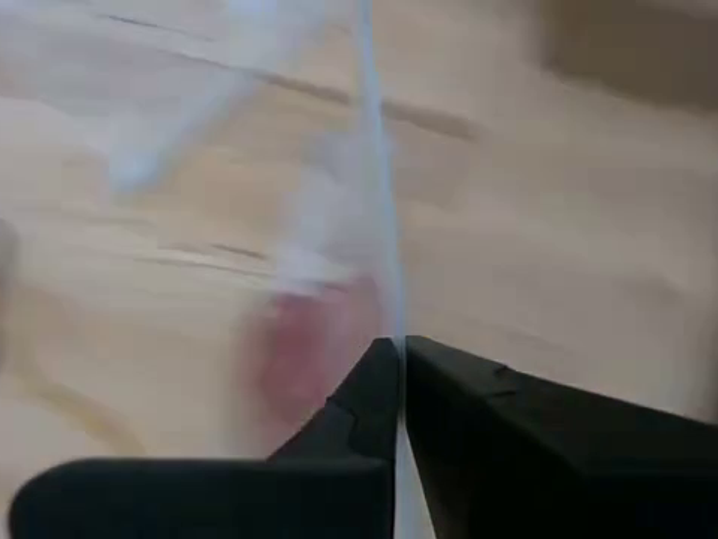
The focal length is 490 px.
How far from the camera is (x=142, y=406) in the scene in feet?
0.737

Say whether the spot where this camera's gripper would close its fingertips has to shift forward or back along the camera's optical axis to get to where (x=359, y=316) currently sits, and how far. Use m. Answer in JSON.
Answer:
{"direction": "forward", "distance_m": 0.107}

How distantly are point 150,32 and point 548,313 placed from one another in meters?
0.240

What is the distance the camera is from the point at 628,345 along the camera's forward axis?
0.201m

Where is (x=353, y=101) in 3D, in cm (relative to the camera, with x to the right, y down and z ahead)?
(-0.3, -8.0, 23.1)

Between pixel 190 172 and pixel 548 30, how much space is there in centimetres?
18.1

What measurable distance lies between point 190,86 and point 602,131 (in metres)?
0.197

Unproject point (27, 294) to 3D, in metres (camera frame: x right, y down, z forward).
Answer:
(-0.167, 0.012, 0.238)

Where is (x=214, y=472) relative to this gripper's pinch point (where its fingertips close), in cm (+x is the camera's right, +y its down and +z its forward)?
(-1.9, -0.4, -7.4)

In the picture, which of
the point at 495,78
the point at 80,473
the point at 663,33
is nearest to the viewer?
the point at 80,473

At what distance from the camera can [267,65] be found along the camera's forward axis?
9.38 inches

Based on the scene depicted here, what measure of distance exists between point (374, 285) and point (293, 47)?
0.125 m

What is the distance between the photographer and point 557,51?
22.0cm

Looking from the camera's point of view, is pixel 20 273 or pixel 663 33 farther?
pixel 20 273

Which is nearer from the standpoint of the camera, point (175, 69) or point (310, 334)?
point (310, 334)

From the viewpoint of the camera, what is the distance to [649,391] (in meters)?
0.199

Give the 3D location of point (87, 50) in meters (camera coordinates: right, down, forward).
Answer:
(-0.144, -0.116, 0.251)

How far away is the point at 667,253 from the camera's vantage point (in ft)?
0.674

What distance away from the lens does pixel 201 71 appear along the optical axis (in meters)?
0.242

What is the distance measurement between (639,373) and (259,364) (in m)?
0.162

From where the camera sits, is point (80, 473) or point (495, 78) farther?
point (495, 78)

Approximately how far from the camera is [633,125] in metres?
0.214

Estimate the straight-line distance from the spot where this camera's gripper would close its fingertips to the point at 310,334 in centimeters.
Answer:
11.4

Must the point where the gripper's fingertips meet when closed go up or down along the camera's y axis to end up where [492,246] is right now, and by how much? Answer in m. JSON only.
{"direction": "up", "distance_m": 0.029}

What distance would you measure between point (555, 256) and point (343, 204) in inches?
3.79

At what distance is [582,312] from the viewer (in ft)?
0.672

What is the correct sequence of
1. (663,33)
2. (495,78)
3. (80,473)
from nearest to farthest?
1. (80,473)
2. (663,33)
3. (495,78)
